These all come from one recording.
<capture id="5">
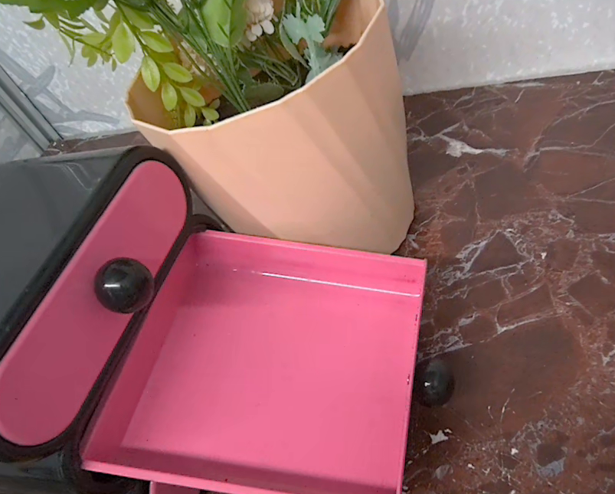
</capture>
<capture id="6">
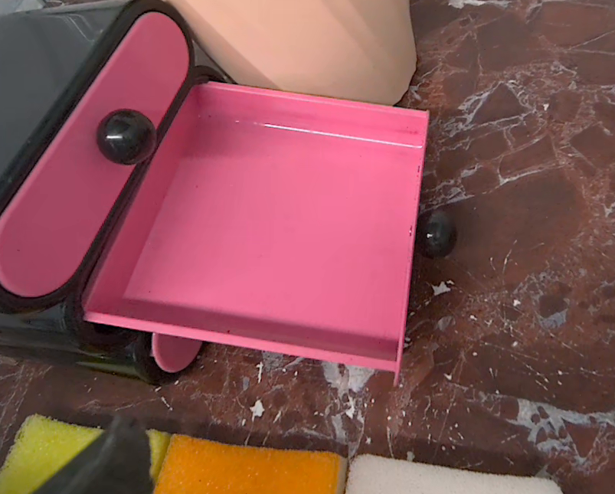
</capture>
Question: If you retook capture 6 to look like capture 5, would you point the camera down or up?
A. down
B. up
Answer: B

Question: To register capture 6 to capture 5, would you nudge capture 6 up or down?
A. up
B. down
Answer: B

